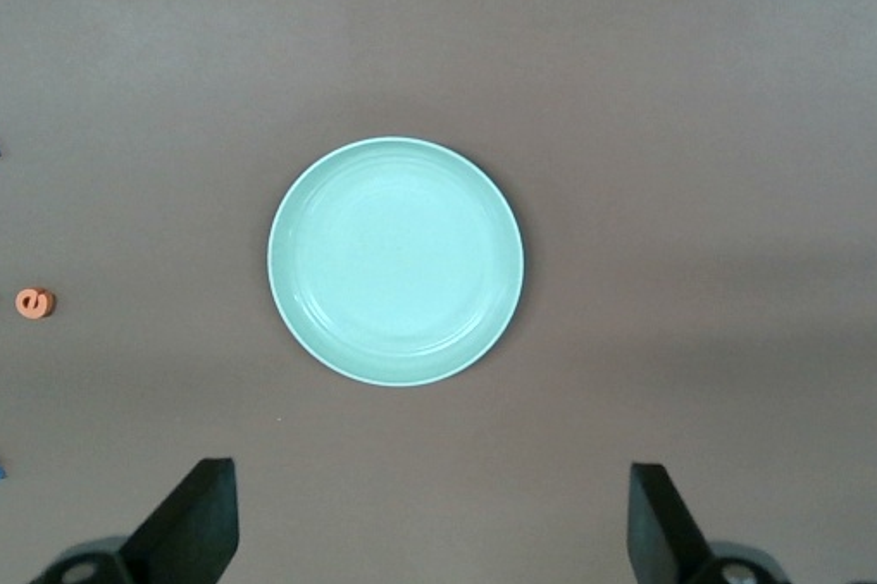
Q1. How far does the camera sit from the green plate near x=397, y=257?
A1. about 53.4 cm

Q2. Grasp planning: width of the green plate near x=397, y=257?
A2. about 19.7 cm

